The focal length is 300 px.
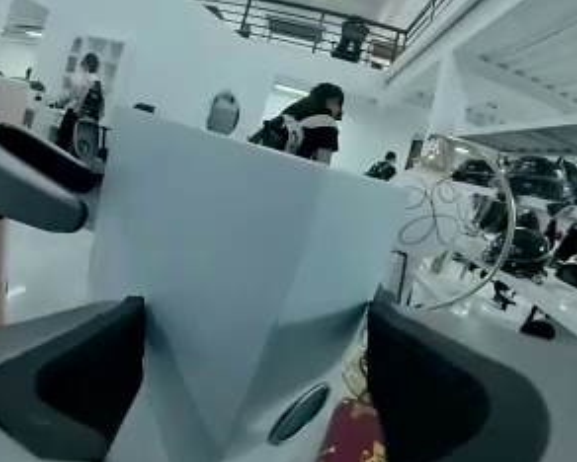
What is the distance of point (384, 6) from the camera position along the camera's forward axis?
6.523 meters

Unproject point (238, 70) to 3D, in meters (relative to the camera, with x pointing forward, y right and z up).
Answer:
(3.350, -0.619, 2.026)

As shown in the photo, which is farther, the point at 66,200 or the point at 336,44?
the point at 336,44

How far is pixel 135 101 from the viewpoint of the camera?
132.15 inches

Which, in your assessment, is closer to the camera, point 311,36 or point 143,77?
point 143,77

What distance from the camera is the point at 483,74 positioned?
2.729 metres

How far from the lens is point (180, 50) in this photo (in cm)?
321.7

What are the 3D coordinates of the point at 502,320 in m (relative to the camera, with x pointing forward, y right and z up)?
(1.898, 1.477, -0.679)

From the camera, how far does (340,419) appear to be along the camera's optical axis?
0.334 meters

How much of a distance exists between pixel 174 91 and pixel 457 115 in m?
3.277

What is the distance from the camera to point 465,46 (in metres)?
2.154

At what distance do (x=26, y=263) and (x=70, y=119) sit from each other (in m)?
3.570

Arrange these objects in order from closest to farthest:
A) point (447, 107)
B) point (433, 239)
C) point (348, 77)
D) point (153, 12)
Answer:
point (433, 239)
point (447, 107)
point (153, 12)
point (348, 77)

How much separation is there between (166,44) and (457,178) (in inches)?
146.22

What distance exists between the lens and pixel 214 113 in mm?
3453

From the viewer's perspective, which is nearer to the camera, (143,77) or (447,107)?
(447,107)

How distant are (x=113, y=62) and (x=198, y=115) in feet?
4.775

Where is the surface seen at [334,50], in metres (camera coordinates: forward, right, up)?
(4.822, 0.940, 3.283)

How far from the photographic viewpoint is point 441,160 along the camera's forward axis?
1.327ft

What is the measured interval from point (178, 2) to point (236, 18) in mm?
2006

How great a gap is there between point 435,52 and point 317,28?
2.830 meters

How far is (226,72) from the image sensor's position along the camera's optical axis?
3.343m

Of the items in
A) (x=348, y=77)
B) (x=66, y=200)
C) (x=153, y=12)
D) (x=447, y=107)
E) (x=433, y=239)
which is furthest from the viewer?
(x=348, y=77)
